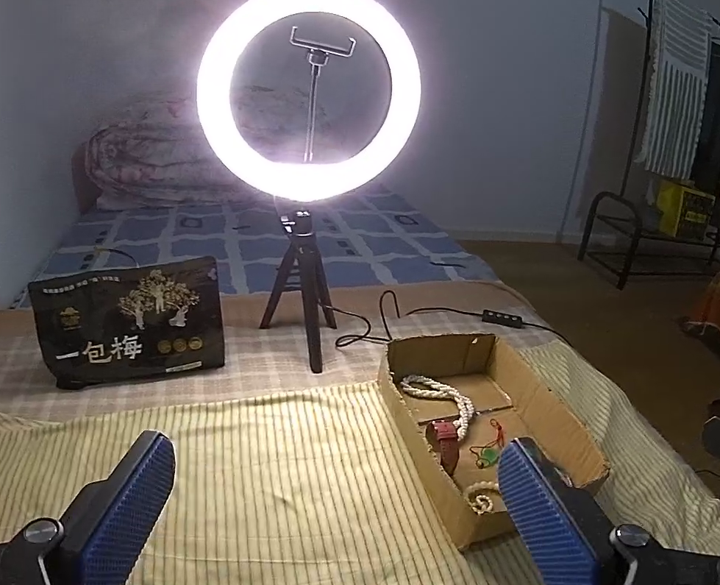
<question>Need depth of the box at pixel (551, 411) from the camera.
(1) 445.2 centimetres
(2) 100.5 centimetres
(3) 47.7 centimetres
(4) 211.5 centimetres</question>
<answer>(3)</answer>
<question>Is point (282, 572) more in the foreground than the bare bedspread at pixel (256, 513)?
(1) No
(2) Yes</question>
<answer>(2)</answer>
<question>What distance separates point (669, 41) from the camera?
(1) 149.8 centimetres
(2) 39.1 centimetres
(3) 20.0 centimetres
(4) 76.6 centimetres</question>
<answer>(1)</answer>
<question>What's the z-distance of point (141, 364) from the camera?
(1) 72.3 centimetres
(2) 36.2 centimetres
(3) 51.1 centimetres</question>
<answer>(3)</answer>
<question>Under 70 centimetres from the camera, point (446, 482)?
(1) Yes
(2) No</question>
<answer>(1)</answer>
<question>Could you check if point (259, 430) is closer to the camera than 80 centimetres?
(1) Yes
(2) No</question>
<answer>(1)</answer>
<question>In this picture, how far from the camera is point (234, 165)?
(1) 27.0 centimetres
(2) 86.2 centimetres
(3) 153.9 centimetres
(4) 48.3 centimetres</question>
<answer>(4)</answer>
<question>What distance is there between the bare bedspread at pixel (256, 513) and the box at pixel (551, 411)?
(1) 49.6 centimetres
(2) 34.0 centimetres
(3) 72.3 centimetres
(4) 23.3 centimetres</question>
<answer>(2)</answer>
